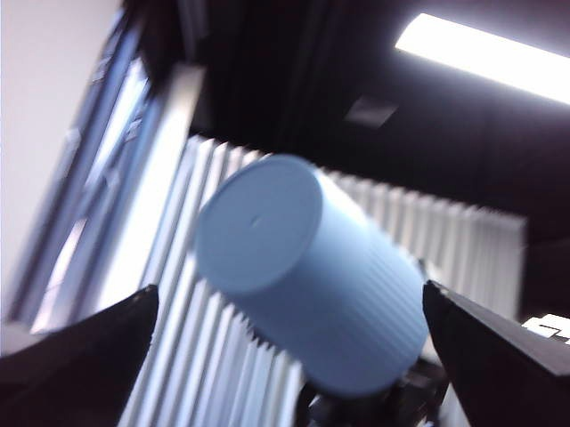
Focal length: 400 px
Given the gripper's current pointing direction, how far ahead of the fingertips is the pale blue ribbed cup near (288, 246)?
~3.5 centimeters
